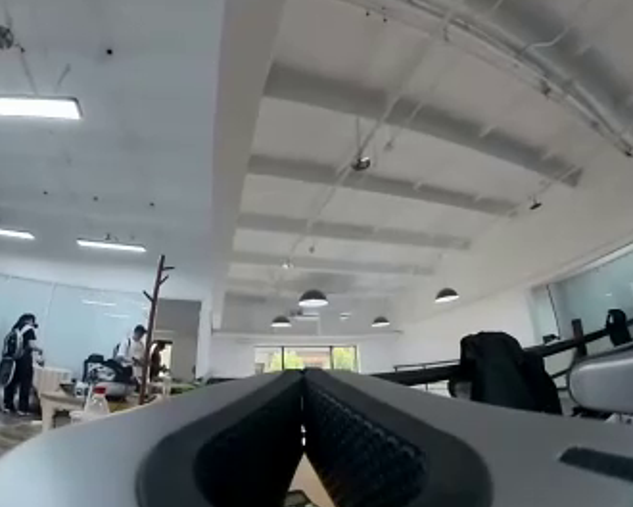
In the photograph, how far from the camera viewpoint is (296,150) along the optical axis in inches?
156.23

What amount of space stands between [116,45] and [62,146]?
2.091 meters

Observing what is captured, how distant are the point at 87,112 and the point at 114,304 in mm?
3878

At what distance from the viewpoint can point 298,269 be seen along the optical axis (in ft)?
22.665

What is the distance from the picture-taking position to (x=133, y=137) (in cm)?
325.4

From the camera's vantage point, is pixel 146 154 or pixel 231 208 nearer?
pixel 231 208

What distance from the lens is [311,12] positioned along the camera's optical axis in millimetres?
2084

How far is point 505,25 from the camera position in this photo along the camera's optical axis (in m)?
1.884

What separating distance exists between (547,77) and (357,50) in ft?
6.621

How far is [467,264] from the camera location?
6.727 metres

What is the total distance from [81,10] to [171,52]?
97.7 centimetres

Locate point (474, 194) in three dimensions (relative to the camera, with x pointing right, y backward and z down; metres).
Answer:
(3.070, -5.197, -1.096)

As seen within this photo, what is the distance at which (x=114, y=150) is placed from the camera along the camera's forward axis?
3420 millimetres

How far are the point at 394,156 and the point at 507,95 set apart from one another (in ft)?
5.744

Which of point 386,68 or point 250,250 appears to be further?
point 250,250

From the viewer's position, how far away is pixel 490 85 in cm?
282.4

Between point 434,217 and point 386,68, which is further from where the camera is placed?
point 434,217

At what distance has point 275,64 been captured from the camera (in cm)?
257.7

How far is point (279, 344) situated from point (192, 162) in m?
4.401

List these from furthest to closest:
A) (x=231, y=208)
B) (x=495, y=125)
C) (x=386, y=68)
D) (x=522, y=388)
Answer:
(x=495, y=125), (x=386, y=68), (x=231, y=208), (x=522, y=388)

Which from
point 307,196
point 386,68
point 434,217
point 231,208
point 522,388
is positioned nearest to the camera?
point 522,388

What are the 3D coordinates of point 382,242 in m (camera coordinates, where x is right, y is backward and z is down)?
(1.427, -6.195, -0.220)

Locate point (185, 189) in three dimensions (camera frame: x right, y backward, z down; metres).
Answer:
(-2.156, -4.422, -1.043)
